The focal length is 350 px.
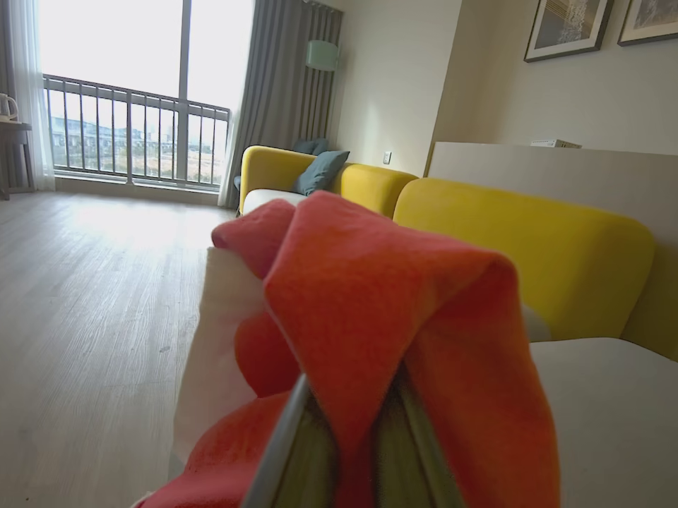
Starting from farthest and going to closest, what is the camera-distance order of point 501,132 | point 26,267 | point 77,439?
point 501,132 > point 26,267 > point 77,439

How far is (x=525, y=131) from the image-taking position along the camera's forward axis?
191.3 centimetres

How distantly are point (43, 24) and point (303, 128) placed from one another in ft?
7.639

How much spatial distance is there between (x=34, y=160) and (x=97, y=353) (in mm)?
2757

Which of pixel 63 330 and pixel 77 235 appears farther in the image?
pixel 77 235

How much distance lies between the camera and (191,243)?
7.266 feet

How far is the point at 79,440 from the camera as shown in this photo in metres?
0.773

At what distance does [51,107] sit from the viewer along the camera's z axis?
3060 millimetres

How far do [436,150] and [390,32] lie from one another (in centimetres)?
139.7

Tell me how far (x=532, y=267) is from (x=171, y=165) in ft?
11.661

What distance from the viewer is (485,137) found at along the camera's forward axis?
7.103 ft

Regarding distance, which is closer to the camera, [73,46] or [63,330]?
[63,330]

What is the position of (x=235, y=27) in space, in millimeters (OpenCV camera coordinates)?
(-1009, -2221, 3411)

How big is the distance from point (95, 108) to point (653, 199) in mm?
4007

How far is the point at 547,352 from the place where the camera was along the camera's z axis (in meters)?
0.653

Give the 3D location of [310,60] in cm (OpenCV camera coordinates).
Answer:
(-27.2, -185.9, 334.5)

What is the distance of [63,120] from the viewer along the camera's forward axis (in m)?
3.127

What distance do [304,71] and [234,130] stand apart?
0.909 meters

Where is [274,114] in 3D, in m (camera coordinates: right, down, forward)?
(-0.643, -1.395, 3.517)

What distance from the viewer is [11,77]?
270.6 centimetres

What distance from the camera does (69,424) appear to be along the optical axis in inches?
31.90

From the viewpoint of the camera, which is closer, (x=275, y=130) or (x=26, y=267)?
(x=26, y=267)

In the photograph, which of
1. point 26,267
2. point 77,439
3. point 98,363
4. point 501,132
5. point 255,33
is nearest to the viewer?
point 77,439
